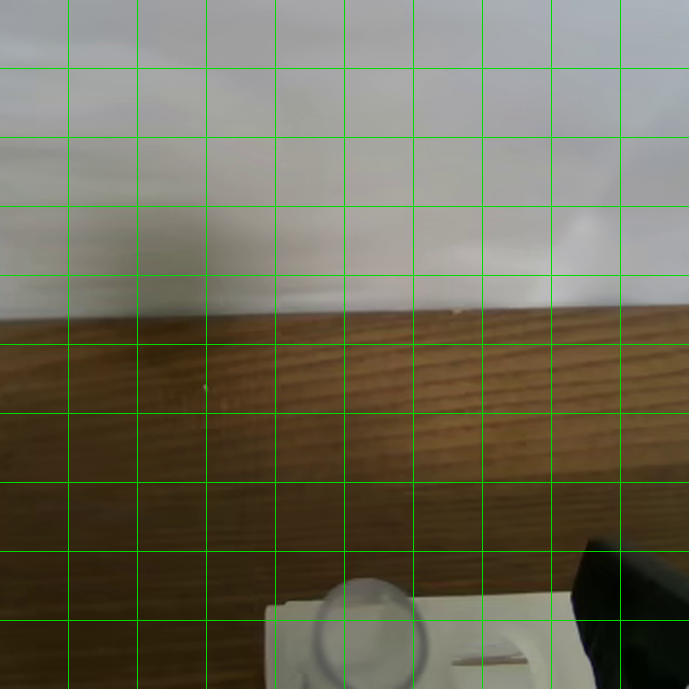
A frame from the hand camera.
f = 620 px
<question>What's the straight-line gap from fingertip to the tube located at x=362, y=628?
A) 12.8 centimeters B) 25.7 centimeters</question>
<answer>A</answer>
